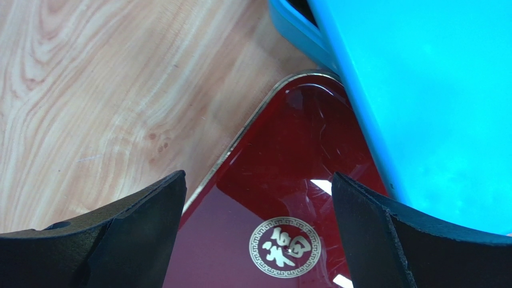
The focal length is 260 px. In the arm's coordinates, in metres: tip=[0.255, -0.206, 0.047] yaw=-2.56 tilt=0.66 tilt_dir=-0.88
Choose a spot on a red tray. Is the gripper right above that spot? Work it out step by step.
Red tray: pixel (240, 141)
Spot straight below the gripper: (262, 162)
Offset right in the picture ≈ -0.016 m
Offset up in the picture ≈ 0.015 m
Picture right, in the arm's axes = (cos(yaw), sin(yaw)) = (cos(-2.56), sin(-2.56)) = (-0.836, -0.549)
Picture up, in the arm's axes = (-sin(yaw), cos(yaw)) = (0.549, -0.836)
Move = offset right × picture right + offset up × picture up = -0.016 × (-0.836, -0.549) + 0.015 × (0.549, -0.836) = (0.022, -0.004) m
Target = tip + move = (0.255, -0.206) + (0.022, -0.004) = (0.277, -0.210) m
Length of the move = √(0.022² + (-0.004)²) = 0.022 m
Lined up (within 0.02 m)? 0.022 ≥ 0.02, so no
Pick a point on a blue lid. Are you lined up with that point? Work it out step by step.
Blue lid: pixel (420, 90)
Spot straight below the gripper: (262, 162)
Offset right in the picture ≈ 0.066 m
Offset up in the picture ≈ 0.051 m
Picture right, in the arm's axes = (cos(yaw), sin(yaw)) = (cos(-2.56), sin(-2.56)) = (-0.836, -0.549)
Picture up, in the arm's axes = (-sin(yaw), cos(yaw)) = (0.549, -0.836)
Move = offset right × picture right + offset up × picture up = 0.066 × (-0.836, -0.549) + 0.051 × (0.549, -0.836) = (-0.027, -0.079) m
Target = tip + move = (0.255, -0.206) + (-0.027, -0.079) = (0.228, -0.285) m
Length of the move = √((-0.027)² + (-0.079)²) = 0.083 m
Lined up (within 0.02 m)? 0.083 ≥ 0.02, so no
